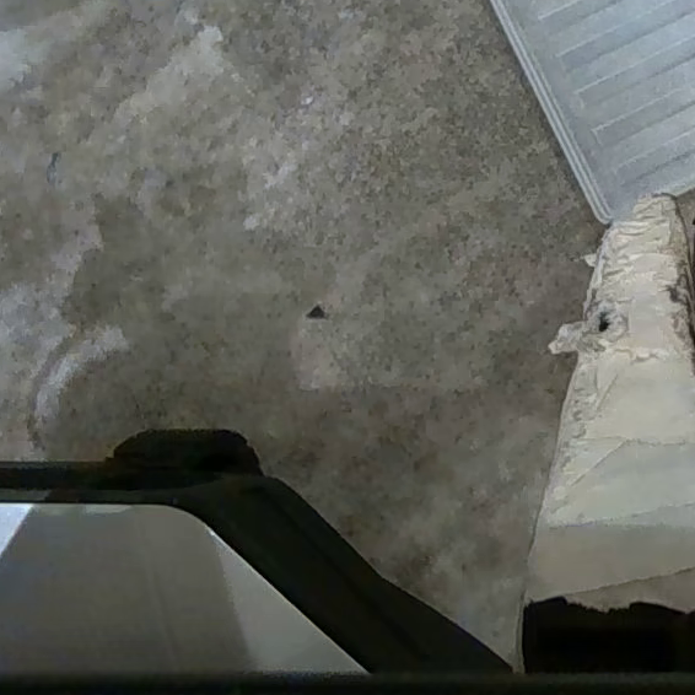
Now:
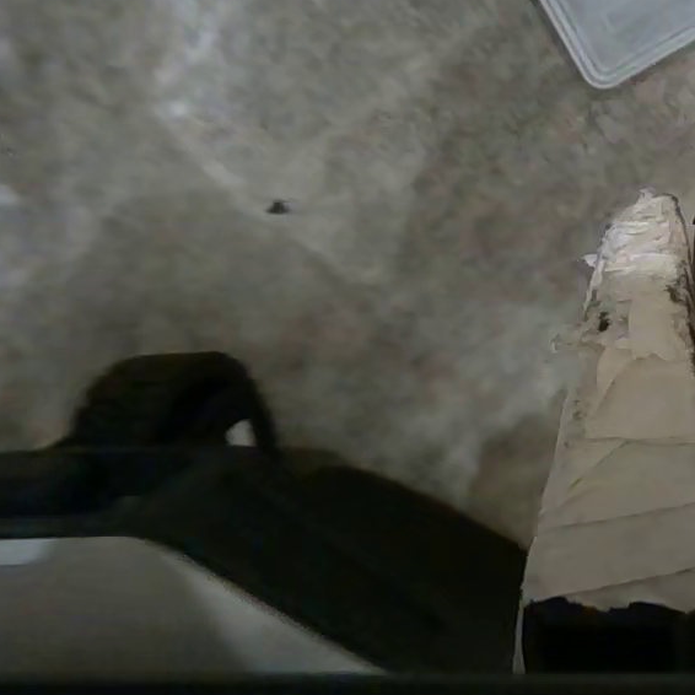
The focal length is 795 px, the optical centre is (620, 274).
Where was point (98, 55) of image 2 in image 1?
[193, 176]
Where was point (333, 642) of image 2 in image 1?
[332, 632]
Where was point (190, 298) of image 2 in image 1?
[221, 390]
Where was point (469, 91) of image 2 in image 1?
[498, 224]
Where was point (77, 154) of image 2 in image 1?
[153, 255]
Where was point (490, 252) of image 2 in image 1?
[499, 363]
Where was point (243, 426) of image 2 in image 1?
hidden
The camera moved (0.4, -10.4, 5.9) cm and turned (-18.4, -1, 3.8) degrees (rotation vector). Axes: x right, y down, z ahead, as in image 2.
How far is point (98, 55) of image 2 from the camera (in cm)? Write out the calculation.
In image 1: (193, 176)
Lens distortion: small
Without the rotation = (193, 176) rotated by (18.4, 1, -3.8) degrees = (158, -69)
Disparity in y = -69 - 55 = -124 px
Pixels from centre = -69 - 274 = -343 px
Depth = (focal length * move down - pixels from centre * move ahead) / disparity = (795 * (-10.4) - (-343) * 5.9) / (-124) = (-8268 - (-2023.7)) / (-124) = -6244.3 / (-124) = 50.4 cm
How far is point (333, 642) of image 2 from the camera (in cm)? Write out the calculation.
In image 1: (332, 632)
Lens distortion: small
Without the rotation = (332, 632) rotated by (18.4, 1, -3.8) degrees = (386, 370)
Disparity in y = 370 - 642 = -272 px
Pixels from centre = 370 - 274 = 96 px
Depth = (focal length * move down - pixels from centre * move ahead) / disparity = (795 * (-10.4) - 96 * 5.9) / (-272) = (-8268 - 566.4) / (-272) = -8834.4 / (-272) = 32.5 cm
